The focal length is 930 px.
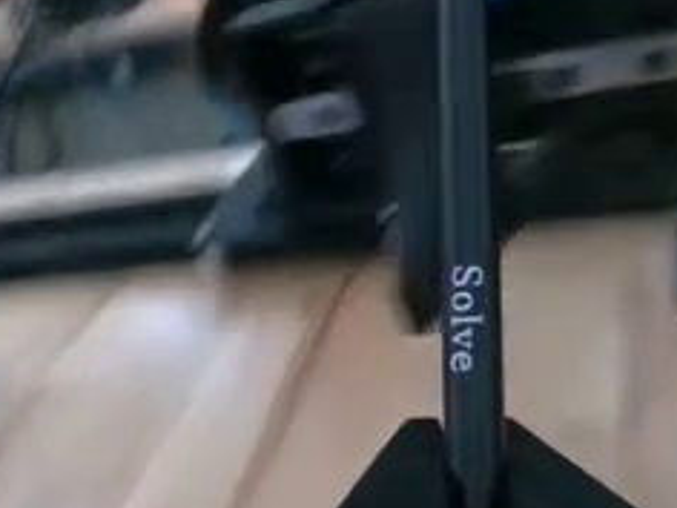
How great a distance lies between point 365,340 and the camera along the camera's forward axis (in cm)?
41.5

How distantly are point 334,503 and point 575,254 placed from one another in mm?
183

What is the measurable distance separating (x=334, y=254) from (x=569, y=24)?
11.97 inches

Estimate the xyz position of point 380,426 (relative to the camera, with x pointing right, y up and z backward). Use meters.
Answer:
(0.016, -0.066, -0.354)

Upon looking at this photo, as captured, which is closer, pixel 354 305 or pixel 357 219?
pixel 354 305

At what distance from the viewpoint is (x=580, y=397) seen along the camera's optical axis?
33.7cm

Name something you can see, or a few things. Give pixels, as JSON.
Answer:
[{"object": "thin dark makeup brush", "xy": [460, 271]}]

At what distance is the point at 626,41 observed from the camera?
0.198 metres

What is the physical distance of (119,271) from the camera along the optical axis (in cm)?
55.3

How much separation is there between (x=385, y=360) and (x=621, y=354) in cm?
9.9

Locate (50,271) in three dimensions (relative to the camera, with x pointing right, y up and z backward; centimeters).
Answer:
(-17.3, -1.1, -57.0)

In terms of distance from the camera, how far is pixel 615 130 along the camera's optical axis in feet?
0.714

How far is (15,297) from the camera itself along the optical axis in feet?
1.840

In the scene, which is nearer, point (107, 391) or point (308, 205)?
point (107, 391)

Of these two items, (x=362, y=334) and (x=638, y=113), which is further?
(x=362, y=334)

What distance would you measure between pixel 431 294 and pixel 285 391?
0.230 meters

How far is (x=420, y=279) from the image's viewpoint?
0.173 m

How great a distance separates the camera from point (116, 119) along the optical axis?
113.77 inches
